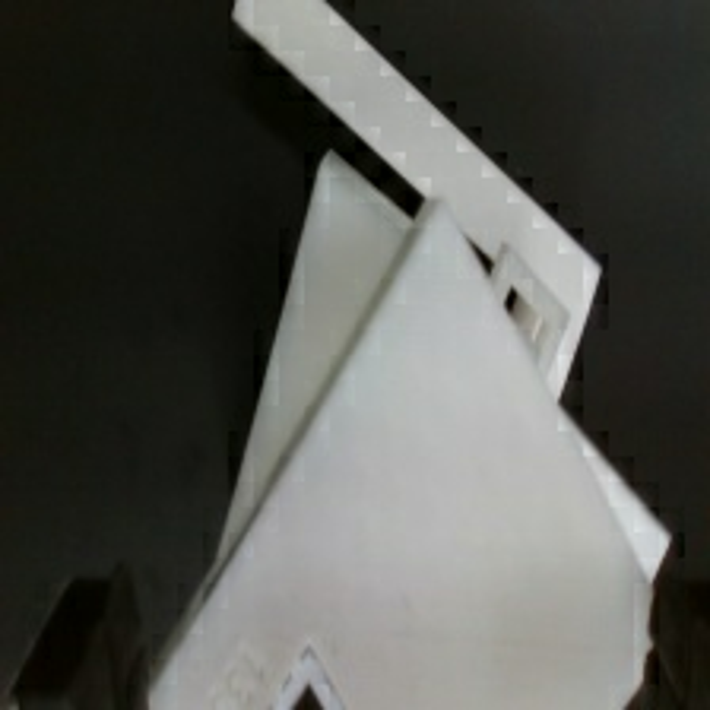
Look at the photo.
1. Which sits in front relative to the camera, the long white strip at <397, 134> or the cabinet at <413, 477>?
the cabinet
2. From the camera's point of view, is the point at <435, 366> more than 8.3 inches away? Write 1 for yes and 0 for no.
0
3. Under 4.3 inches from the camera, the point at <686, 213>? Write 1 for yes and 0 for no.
0
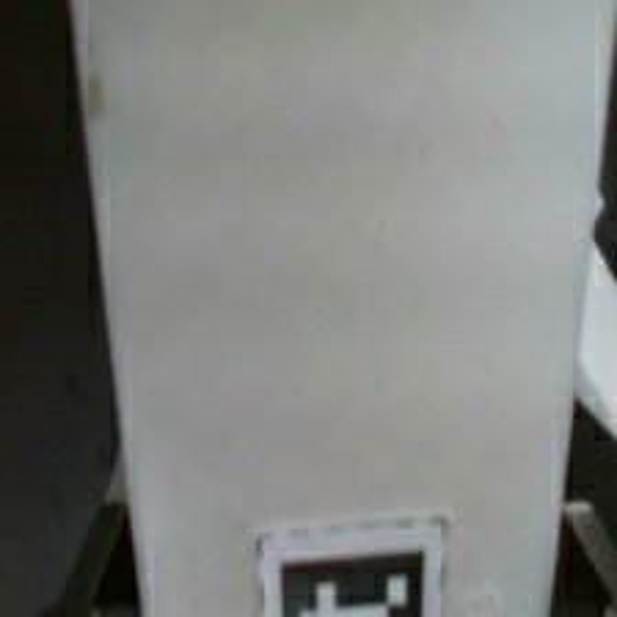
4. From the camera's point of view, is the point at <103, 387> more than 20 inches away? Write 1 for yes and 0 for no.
0
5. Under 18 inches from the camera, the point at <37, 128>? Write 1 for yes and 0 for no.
1
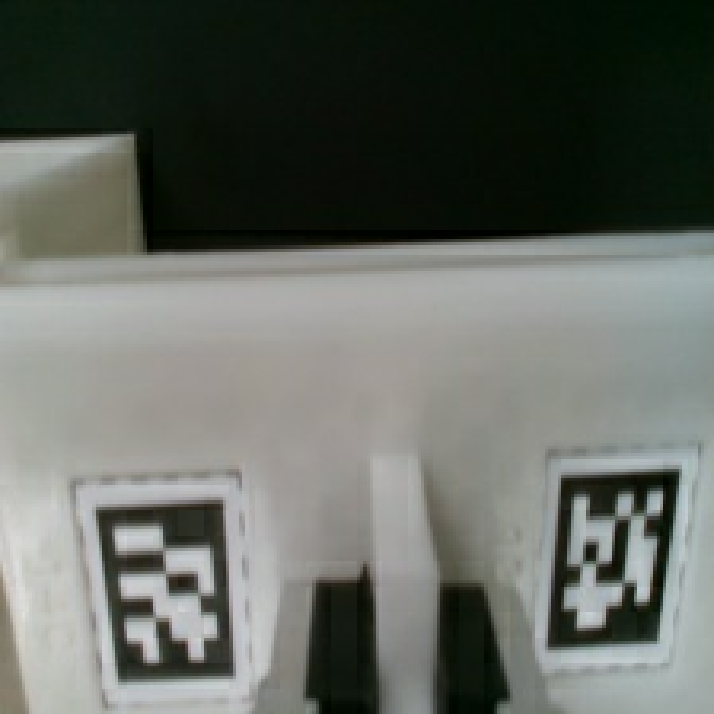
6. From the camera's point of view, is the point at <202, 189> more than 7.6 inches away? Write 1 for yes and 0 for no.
0
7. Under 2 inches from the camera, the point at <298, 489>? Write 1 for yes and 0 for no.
0
